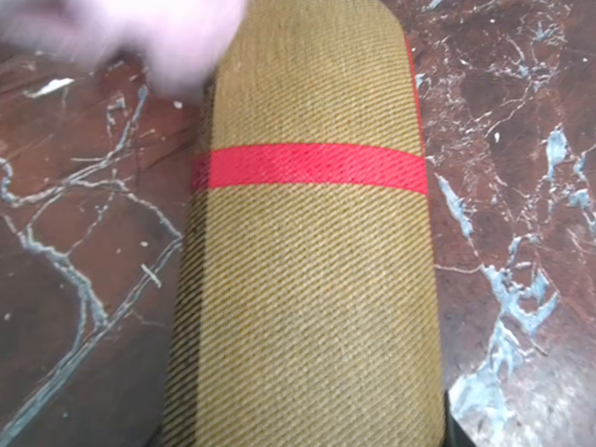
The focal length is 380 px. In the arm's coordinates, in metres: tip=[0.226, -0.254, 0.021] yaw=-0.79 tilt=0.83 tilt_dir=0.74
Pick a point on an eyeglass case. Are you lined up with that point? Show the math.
Eyeglass case: pixel (310, 281)
Spot straight below the gripper: (306, 419)
Offset right in the picture ≈ 0.000 m
Offset up in the picture ≈ 0.027 m
Picture right, in the arm's axes = (cos(yaw), sin(yaw)) = (cos(-0.79), sin(-0.79)) = (0.704, -0.710)
Picture up, in the arm's axes = (-sin(yaw), cos(yaw)) = (0.710, 0.704)
Move = offset right × picture right + offset up × picture up = 0.000 × (0.704, -0.710) + 0.027 × (0.710, 0.704) = (0.019, 0.019) m
New position = tip + move = (0.226, -0.254) + (0.019, 0.019) = (0.245, -0.235) m
Distance to move = √(0.019² + 0.019²) = 0.027 m
Lined up (within 0.02 m)? 0.027 ≥ 0.02, so no
